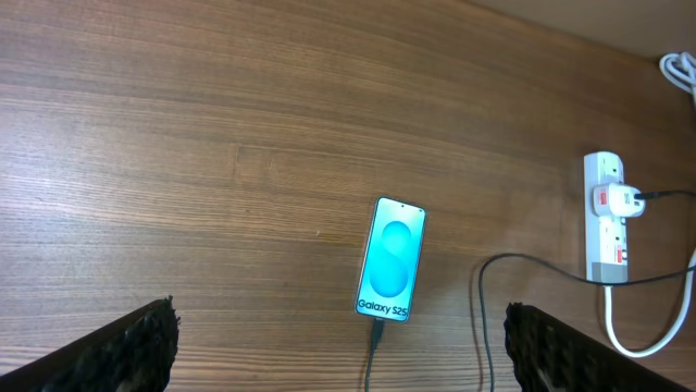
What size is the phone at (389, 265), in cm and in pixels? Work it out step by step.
True span ≈ 14.2 cm
Endpoints: (380, 317), (401, 203)
Apparent span = √((401 - 380)² + (317 - 203)²) = 116 px
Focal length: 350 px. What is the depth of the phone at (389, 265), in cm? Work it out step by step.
Depth = focal length · true span / apparent span = 350 · 14.2 / 116 = 42.8 cm
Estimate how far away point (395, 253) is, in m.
0.443
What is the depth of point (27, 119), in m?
0.355
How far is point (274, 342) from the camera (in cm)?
39.2
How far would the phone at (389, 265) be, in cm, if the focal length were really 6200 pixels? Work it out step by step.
Depth = focal length · true span / apparent span = 6200 · 14.2 / 116 = 759.0 cm
